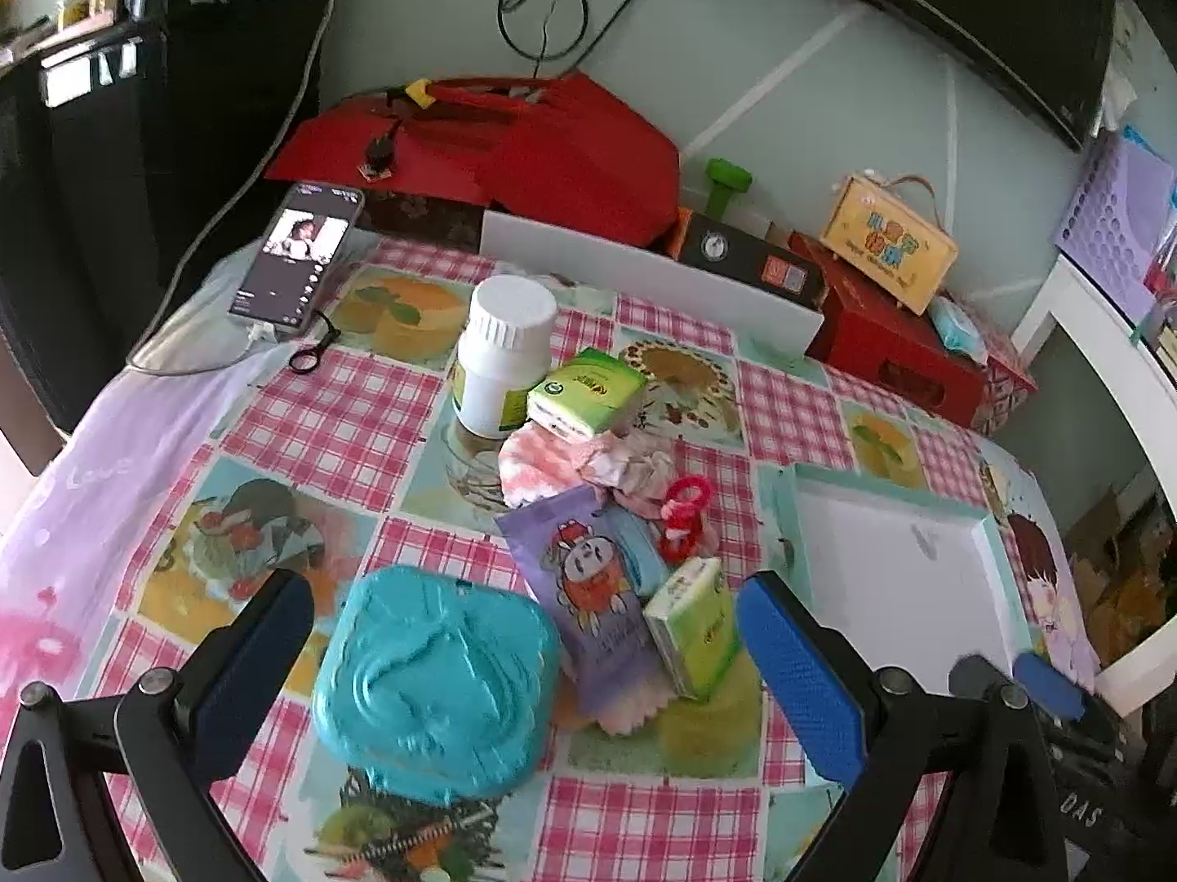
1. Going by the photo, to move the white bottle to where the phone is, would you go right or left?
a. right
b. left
b.
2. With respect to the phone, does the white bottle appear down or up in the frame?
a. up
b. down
b.
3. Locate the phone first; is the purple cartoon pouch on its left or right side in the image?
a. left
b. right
b.
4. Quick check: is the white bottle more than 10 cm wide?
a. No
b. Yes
a.
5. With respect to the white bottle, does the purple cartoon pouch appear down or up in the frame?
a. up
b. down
b.
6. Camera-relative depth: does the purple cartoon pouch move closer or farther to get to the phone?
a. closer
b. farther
b.
